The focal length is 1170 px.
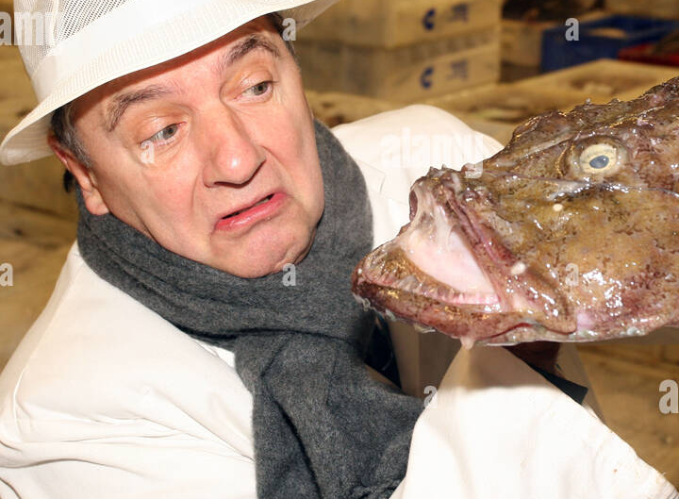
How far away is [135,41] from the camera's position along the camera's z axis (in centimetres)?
172

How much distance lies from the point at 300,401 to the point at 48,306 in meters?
0.55

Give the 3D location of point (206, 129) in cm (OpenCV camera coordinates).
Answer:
(-20, -18, 177)

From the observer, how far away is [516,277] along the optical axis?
1.19 meters

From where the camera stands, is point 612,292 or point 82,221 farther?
point 82,221

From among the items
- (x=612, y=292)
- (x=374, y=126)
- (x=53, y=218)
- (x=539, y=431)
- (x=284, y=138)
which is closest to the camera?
(x=612, y=292)

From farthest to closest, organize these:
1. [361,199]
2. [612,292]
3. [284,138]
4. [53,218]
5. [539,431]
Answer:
[53,218] → [361,199] → [284,138] → [539,431] → [612,292]

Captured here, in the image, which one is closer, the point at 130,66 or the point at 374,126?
the point at 130,66

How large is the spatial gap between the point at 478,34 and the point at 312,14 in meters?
5.29

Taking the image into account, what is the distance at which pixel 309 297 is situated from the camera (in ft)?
6.59

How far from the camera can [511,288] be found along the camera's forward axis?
118cm

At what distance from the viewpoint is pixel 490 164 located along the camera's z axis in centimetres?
131

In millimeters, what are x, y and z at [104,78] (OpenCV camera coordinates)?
(-335, -245, 1689)

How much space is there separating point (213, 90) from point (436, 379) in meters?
0.77

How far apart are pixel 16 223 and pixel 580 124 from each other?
12.3ft

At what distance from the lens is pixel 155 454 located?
179cm

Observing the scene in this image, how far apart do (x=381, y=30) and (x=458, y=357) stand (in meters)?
5.06

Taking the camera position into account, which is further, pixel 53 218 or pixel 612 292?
pixel 53 218

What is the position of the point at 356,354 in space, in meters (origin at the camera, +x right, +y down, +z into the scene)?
(0.03, 0.18, 2.07)

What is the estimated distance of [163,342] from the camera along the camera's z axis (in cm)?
194

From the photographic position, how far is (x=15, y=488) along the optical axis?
6.37ft

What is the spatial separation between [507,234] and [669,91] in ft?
1.05

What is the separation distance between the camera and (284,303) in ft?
6.51
